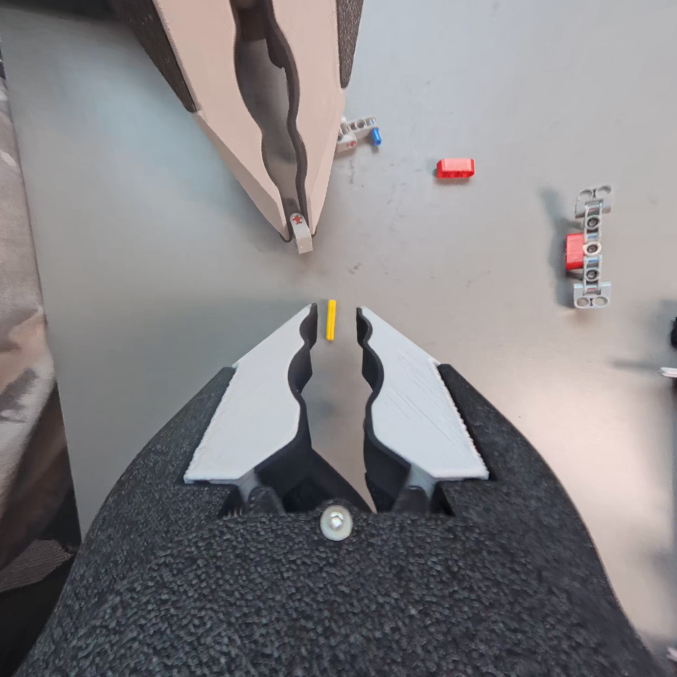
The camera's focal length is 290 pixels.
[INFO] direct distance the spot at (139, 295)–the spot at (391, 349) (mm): 151
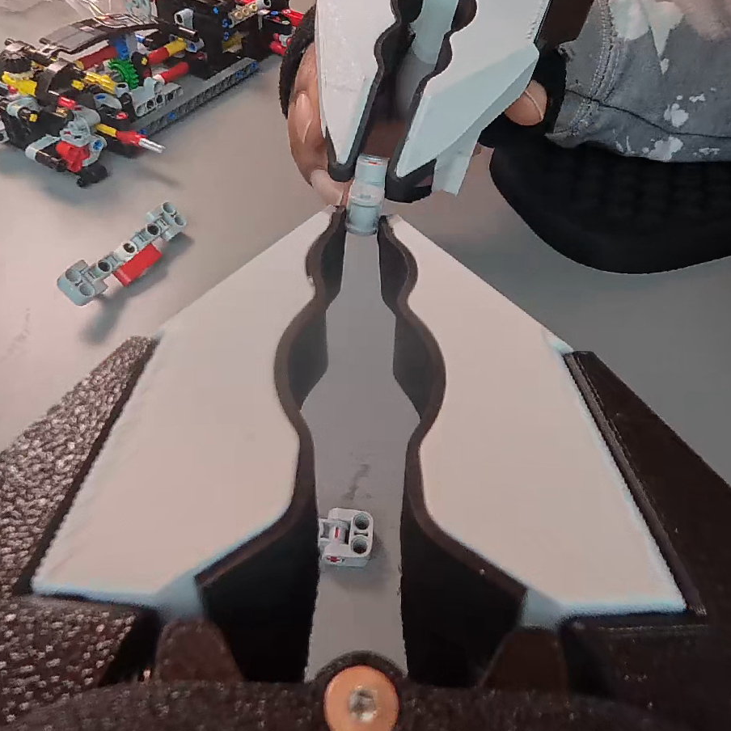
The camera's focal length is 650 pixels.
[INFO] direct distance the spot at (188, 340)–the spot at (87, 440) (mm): 21
